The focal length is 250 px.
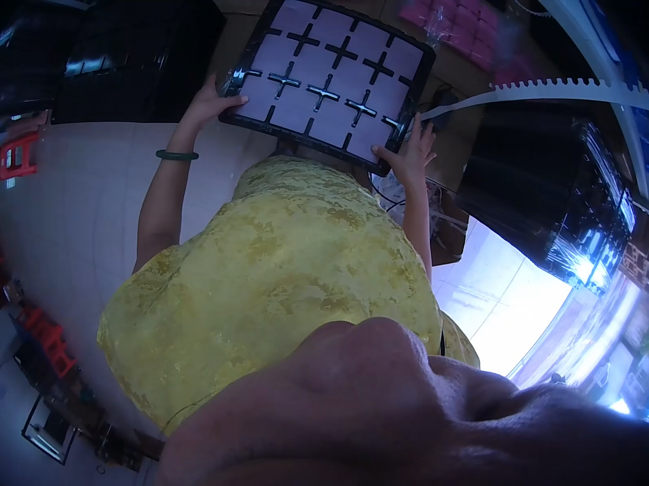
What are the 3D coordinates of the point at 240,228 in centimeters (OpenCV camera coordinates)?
(-8.1, -1.5, 23.2)

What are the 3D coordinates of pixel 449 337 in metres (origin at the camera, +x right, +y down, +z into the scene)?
(0.148, 0.108, 0.252)

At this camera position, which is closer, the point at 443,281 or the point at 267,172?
the point at 267,172

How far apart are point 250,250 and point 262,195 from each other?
7.9 cm

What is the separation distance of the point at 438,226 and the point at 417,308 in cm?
114.1

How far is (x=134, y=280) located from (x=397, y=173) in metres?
0.45

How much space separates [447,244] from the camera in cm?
114.0

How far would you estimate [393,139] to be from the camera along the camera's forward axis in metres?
0.48

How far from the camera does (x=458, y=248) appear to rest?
1065mm

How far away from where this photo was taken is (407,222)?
0.46 m

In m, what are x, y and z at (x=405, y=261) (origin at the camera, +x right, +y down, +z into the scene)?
(0.091, 0.020, 0.272)

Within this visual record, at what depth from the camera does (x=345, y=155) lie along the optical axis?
0.49 m

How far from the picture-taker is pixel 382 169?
496 millimetres

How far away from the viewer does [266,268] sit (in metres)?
0.22

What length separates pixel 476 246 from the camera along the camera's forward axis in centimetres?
154.8

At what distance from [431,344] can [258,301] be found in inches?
6.74

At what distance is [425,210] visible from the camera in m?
0.44

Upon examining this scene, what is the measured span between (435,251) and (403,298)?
106.9 cm

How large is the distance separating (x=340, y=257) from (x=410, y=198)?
25.8cm
